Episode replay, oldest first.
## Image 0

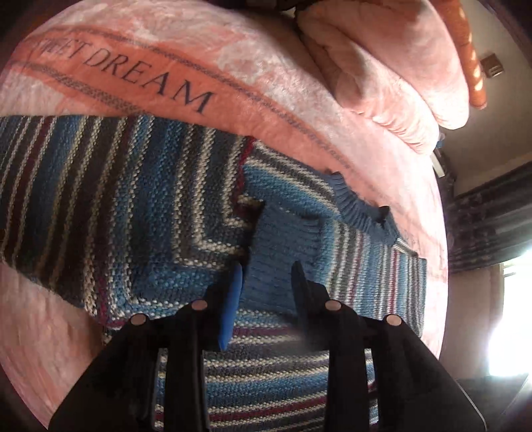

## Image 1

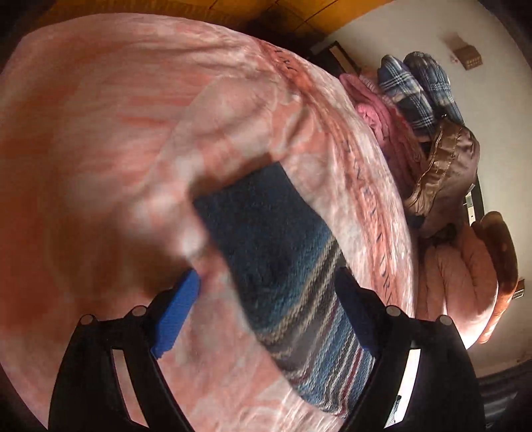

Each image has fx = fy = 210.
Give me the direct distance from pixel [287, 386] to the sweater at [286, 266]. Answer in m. 0.126 m
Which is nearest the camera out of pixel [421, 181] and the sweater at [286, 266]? The sweater at [286, 266]
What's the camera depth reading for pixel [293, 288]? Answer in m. 0.175 m
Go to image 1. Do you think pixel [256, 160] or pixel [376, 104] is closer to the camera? Pixel [256, 160]
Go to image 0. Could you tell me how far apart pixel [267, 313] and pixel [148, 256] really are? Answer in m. 0.110 m
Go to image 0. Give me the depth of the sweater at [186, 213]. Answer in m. 0.149 m
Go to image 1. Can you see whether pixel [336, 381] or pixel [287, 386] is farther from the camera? Pixel [336, 381]
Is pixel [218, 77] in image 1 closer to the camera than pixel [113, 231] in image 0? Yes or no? No
